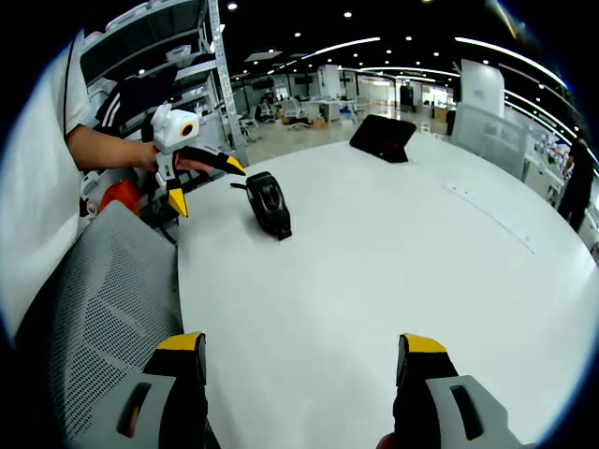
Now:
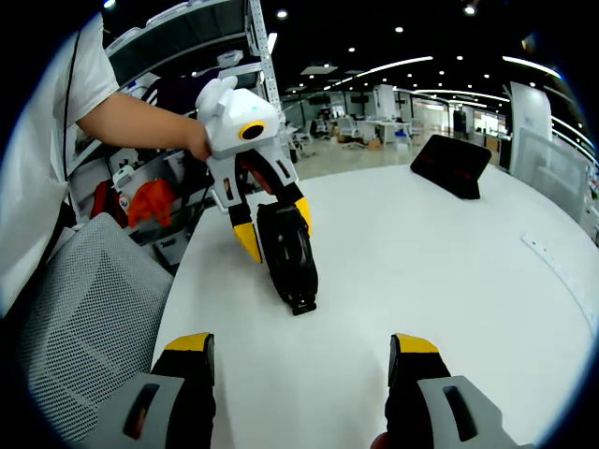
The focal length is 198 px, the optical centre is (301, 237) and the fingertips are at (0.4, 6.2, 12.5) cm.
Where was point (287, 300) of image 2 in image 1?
[273, 233]
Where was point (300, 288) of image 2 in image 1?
[281, 223]
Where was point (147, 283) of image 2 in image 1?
[158, 253]
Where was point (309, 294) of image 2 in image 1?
[287, 226]
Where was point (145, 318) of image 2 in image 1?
[161, 282]
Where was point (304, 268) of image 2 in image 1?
[283, 209]
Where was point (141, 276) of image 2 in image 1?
[153, 248]
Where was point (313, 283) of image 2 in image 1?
[288, 219]
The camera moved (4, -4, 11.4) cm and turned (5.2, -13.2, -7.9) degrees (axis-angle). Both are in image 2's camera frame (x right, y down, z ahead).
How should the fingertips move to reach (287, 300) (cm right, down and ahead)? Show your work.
Same point in image 1: (273, 233)
Lens distortion: small
Without the rotation = (273, 233) rotated by (-5.2, 13.2, 7.9) degrees = (318, 250)
Parallax in y = 250 - 300 = -50 px
Pixels from centre = 250 - 237 = 13 px
Depth = (focal length × move down - pixels from centre × move ahead) / parallax = (198 × (-4) - 13 × 11.4) / (-50) = (-792 - 148.2) / (-50) = -940.2 / (-50) = 18.8 cm
Right of the camera ≈ -1.4 cm
Down from the camera ≈ 6.2 cm
From the fingertips = (right, down, depth) - fingertips = (-1.4, 6.2, 18.8) - (0.4, 6.2, 12.5) = (-1.8, 0.0, 6.3) cm
Between the fingers? no
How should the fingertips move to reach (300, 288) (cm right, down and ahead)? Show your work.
Same point in image 1: (281, 223)
Lens distortion: small
Without the rotation = (281, 223) rotated by (-5.2, 13.2, 7.9) degrees = (328, 242)
Parallax in y = 242 - 288 = -46 px
Pixels from centre = 242 - 237 = 5 px
Depth = (focal length × move down - pixels from centre × move ahead) / parallax = (198 × (-4) - 5 × 11.4) / (-46) = (-792 - 57) / (-46) = -849 / (-46) = 18.5 cm
Right of the camera = (x - centre x) × depth / focal length = (300 - 301) × 18.5 / 198 = -0.1 cm
Down from the camera = (y - centre y) × depth / focal length = (288 - 237) × 18.5 / 198 = 4.8 cm
From the fingertips = (right, down, depth) - fingertips = (-0.1, 4.8, 18.5) - (0.4, 6.2, 12.5) = (-0.5, -1.4, 6.0) cm
Between the fingers? no
